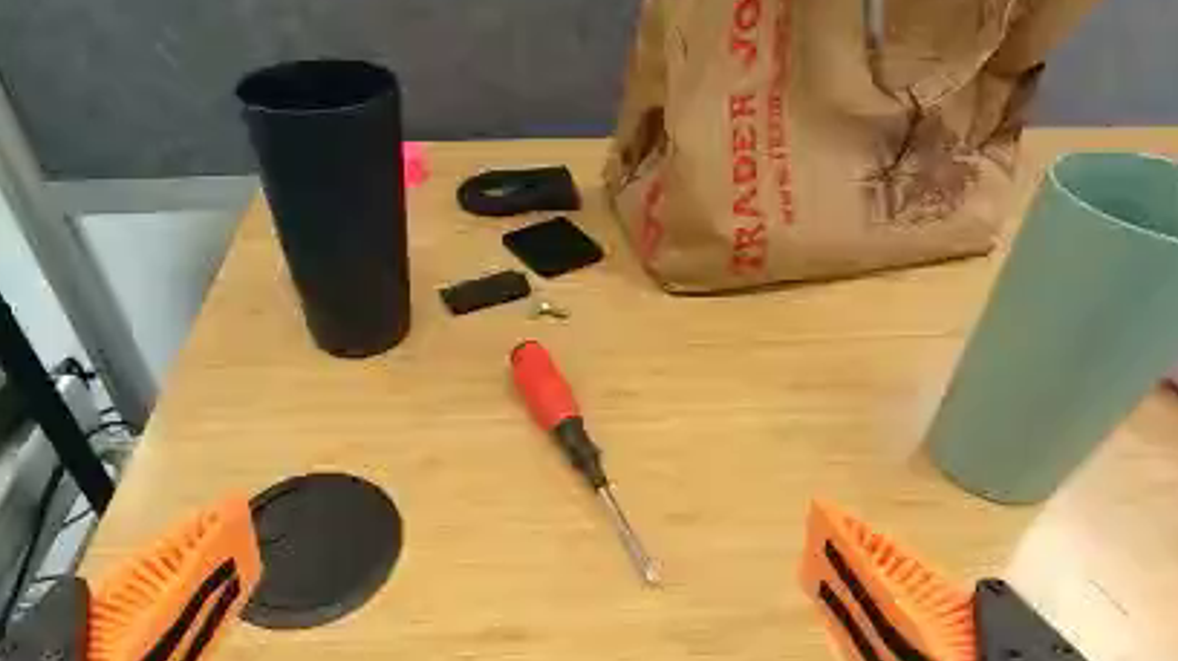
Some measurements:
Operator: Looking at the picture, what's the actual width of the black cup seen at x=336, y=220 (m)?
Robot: Close to 0.076 metres.
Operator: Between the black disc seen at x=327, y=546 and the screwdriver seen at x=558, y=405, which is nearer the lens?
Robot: Going with the black disc.
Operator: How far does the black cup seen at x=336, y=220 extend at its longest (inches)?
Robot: around 7.2 inches
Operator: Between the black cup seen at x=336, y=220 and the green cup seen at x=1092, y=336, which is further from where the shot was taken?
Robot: The black cup is farther.
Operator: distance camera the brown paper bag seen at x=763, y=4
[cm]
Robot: Roughly 44.0 centimetres.
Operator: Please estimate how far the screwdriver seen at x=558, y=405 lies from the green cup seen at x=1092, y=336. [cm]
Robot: It's about 25.3 centimetres.
